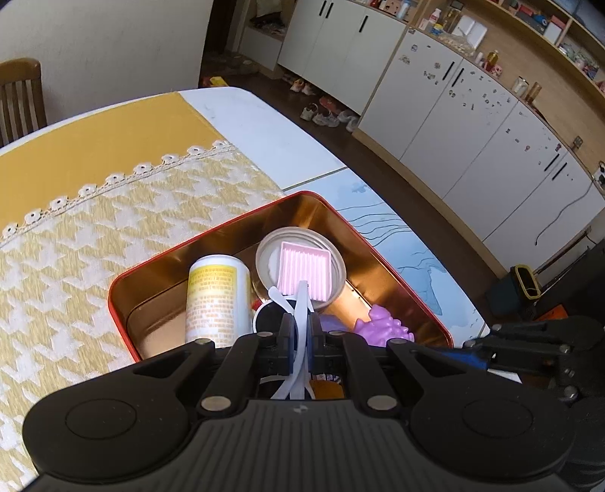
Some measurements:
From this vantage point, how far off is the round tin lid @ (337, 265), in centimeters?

about 23.3cm

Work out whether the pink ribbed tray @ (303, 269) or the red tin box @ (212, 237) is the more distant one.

the pink ribbed tray

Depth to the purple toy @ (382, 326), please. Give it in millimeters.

about 192mm

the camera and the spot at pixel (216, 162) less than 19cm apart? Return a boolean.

false

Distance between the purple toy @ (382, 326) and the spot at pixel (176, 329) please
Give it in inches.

about 5.9in

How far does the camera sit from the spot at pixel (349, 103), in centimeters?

about 186.1cm

